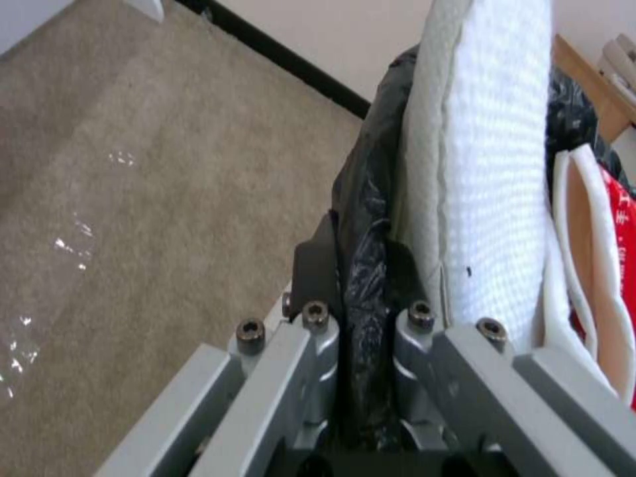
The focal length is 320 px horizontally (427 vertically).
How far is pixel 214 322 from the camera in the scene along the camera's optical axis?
0.500 meters

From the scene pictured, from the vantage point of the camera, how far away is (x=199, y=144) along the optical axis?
2.197 ft

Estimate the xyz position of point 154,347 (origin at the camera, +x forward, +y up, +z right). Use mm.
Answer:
(444, -115, -226)

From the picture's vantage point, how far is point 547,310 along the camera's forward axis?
12.9 cm

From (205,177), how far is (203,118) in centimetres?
13.8

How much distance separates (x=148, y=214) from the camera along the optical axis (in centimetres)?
53.6

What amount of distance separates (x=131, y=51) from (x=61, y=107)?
0.209 m

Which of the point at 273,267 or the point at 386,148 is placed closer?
the point at 386,148

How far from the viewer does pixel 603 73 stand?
798 mm

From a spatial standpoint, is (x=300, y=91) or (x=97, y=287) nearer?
(x=97, y=287)

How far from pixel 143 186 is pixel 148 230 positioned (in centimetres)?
7.3

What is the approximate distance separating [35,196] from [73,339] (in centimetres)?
18.6

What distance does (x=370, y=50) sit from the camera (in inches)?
37.22

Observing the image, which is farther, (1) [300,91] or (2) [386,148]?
(1) [300,91]

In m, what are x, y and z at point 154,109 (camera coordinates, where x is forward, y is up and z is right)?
(0.657, 0.195, -0.336)

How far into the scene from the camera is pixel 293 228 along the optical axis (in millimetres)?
679

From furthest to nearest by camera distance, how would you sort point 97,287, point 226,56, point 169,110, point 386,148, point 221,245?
1. point 226,56
2. point 169,110
3. point 221,245
4. point 97,287
5. point 386,148

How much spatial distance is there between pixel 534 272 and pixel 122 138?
657 mm

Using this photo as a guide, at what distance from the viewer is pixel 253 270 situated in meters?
0.580

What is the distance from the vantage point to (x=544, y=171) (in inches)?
5.28

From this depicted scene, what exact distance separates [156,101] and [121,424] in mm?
486

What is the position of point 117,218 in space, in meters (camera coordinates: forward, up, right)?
(0.509, 0.022, -0.319)

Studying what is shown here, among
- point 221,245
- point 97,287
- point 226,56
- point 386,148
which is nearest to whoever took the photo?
point 386,148
